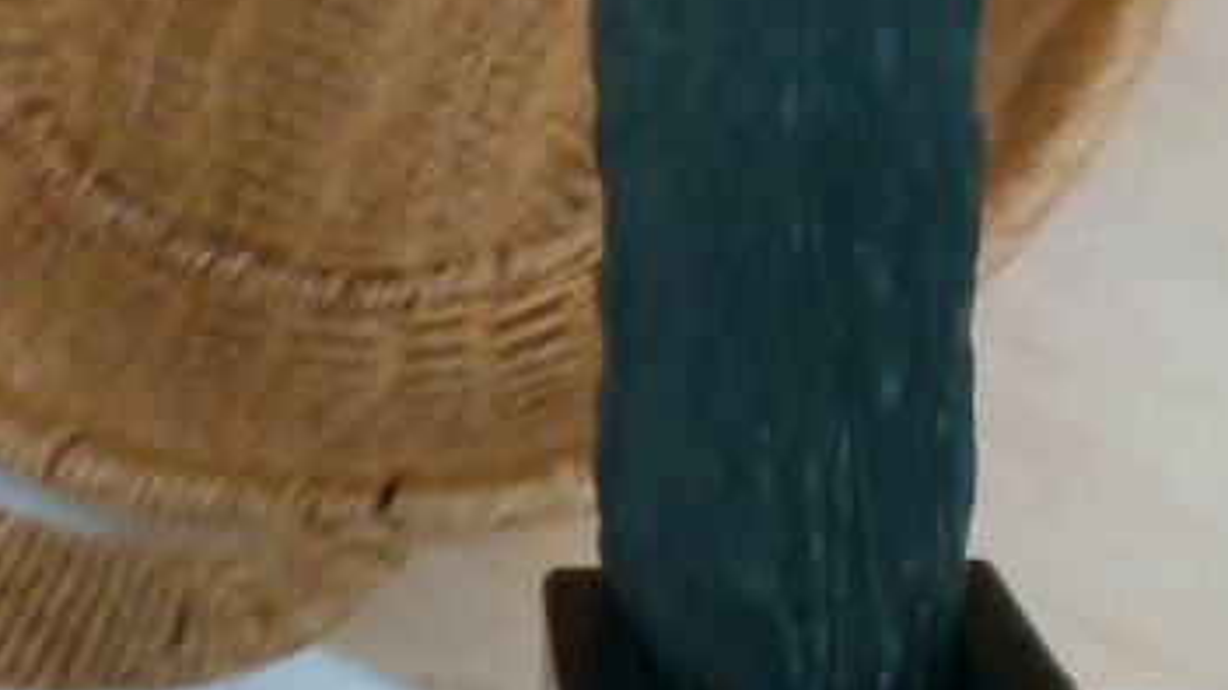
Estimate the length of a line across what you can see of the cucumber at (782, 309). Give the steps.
Actual size: about 3.0 cm
Opposite edges: (603, 309), (970, 309)
Apparent size = 970 - 603 = 367 px
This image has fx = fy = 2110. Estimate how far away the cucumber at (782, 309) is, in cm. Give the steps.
Distance = focal length * actual size / apparent size = 2110 * 3.0 / 367 = 17.2 cm
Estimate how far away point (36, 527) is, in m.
0.298
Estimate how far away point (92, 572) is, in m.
0.287
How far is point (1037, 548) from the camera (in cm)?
38.1
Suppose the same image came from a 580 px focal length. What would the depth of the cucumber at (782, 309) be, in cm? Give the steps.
Distance = focal length * actual size / apparent size = 580 * 3.0 / 367 = 4.7 cm
